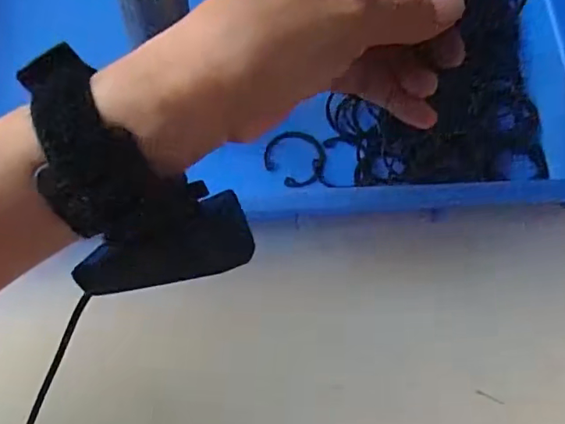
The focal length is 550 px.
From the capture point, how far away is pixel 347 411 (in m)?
0.30

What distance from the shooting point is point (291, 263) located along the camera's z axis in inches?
12.73

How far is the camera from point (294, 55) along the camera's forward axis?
7.05 inches

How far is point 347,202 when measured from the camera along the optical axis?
32.8 cm

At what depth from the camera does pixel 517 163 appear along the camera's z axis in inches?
13.35

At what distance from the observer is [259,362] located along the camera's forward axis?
308 mm

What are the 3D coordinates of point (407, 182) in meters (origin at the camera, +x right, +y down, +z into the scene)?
(0.075, -0.018, 0.331)

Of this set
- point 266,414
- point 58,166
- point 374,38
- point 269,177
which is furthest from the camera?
point 269,177

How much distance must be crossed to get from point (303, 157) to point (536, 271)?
6.09 inches

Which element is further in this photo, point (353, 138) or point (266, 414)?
point (353, 138)

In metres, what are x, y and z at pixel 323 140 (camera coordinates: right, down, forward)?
(0.025, -0.044, 0.337)

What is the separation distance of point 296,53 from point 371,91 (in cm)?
7.0

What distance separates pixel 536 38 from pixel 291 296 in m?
0.22

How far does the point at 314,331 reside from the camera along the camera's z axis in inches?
12.43

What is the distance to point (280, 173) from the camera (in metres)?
0.33

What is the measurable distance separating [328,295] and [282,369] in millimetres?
50

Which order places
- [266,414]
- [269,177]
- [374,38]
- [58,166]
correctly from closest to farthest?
[58,166] < [374,38] < [266,414] < [269,177]

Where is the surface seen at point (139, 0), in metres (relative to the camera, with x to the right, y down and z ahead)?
(-0.060, -0.088, 0.230)

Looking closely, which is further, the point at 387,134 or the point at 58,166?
the point at 387,134

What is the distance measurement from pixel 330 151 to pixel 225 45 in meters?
0.17

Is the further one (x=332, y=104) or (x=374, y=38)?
(x=332, y=104)

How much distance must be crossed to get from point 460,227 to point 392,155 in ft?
0.20

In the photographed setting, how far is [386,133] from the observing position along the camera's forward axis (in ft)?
1.10
